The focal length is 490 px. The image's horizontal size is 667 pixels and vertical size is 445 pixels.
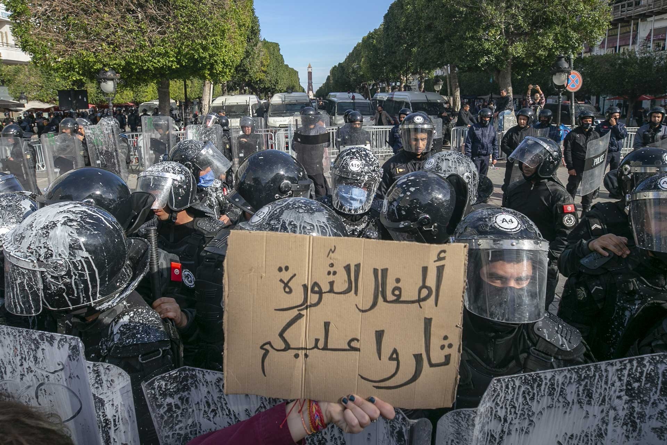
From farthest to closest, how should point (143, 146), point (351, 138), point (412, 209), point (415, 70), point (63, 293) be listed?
point (415, 70)
point (143, 146)
point (351, 138)
point (412, 209)
point (63, 293)

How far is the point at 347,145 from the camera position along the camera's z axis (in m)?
9.50

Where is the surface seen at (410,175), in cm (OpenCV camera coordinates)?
(52, -32, 331)

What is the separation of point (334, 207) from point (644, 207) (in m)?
2.09

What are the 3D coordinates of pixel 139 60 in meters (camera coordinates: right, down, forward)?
(-6.23, -5.19, 15.70)

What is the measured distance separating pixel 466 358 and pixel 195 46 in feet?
54.0

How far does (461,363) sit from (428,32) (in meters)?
25.2

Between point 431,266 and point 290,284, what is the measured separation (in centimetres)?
39

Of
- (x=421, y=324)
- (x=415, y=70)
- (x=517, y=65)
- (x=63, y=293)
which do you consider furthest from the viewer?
(x=415, y=70)

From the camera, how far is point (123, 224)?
3477mm

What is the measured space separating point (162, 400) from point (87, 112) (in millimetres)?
28527

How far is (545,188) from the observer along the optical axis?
4.29m

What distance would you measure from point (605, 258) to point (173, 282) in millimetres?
2558

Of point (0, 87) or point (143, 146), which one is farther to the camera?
point (0, 87)

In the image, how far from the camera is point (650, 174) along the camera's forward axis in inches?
149

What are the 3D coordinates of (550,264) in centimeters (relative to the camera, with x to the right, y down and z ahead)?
(171, 33, 384)

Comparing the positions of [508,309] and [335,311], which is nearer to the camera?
[335,311]

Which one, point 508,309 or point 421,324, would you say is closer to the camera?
point 421,324

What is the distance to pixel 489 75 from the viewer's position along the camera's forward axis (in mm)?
33812

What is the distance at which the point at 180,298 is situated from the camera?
10.4 ft

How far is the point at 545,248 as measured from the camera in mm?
2176

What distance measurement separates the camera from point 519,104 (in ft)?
95.8

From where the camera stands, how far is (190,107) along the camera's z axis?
105ft
